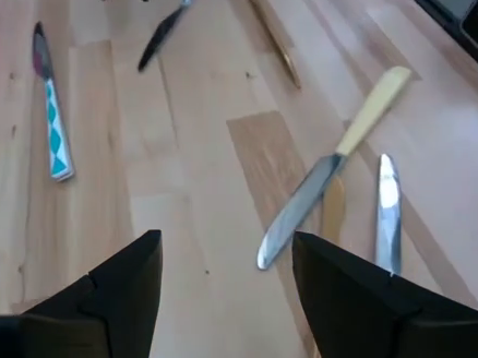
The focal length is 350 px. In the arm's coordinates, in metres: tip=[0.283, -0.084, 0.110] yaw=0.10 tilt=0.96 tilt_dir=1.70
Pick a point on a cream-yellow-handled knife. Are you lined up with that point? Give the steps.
Cream-yellow-handled knife: at (327, 170)
Spot straight below the gripper: (224, 330)
Error right in the image ≈ 0.079 m
Error up in the image ≈ 0.104 m
Image right, in the arm's axes = (cos(yaw), sin(yaw)) = (cos(0.10), sin(0.10)) = (0.995, 0.100)
Image up, in the arm's axes = (-sin(yaw), cos(yaw)) = (-0.100, 0.995)
Move = error right · image right + error up · image up = 0.079 · (0.995, 0.100) + 0.104 · (-0.100, 0.995) = (0.068, 0.111) m
Target = tip + move = (0.283, -0.084) + (0.068, 0.111) = (0.351, 0.027) m
Length of the move = √(0.068² + 0.111²) = 0.130 m
Lined up (within 0.02 m)? 0.130 ≥ 0.02, so no
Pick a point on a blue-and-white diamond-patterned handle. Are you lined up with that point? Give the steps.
Blue-and-white diamond-patterned handle: at (51, 121)
Spot straight below the gripper: (224, 330)
Error right in the image ≈ -0.136 m
Error up in the image ≈ 0.166 m
Image right, in the arm's axes = (cos(yaw), sin(yaw)) = (cos(0.10), sin(0.10)) = (0.995, 0.100)
Image up, in the arm's axes = (-sin(yaw), cos(yaw)) = (-0.100, 0.995)
Move = error right · image right + error up · image up = -0.136 · (0.995, 0.100) + 0.166 · (-0.100, 0.995) = (-0.152, 0.152) m
Target = tip + move = (0.283, -0.084) + (-0.152, 0.152) = (0.131, 0.068) m
Length of the move = √((-0.152)² + 0.152²) = 0.215 m
Lined up (within 0.02 m)? 0.215 ≥ 0.02, so no
